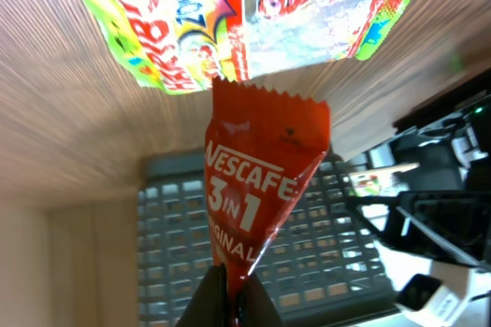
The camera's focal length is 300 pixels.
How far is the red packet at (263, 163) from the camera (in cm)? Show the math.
True size: about 4.9 cm
Edge pixels: (247, 277), (274, 92)
Size in pixels = sqrt((274 - 247)^2 + (277 - 92)^2) = 187 px
Distance = focal length * true size / size in pixels = 300 * 4.9 / 187 = 7.9 cm
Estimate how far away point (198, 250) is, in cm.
41.9
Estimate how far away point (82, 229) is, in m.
0.796
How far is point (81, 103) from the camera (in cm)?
26.3
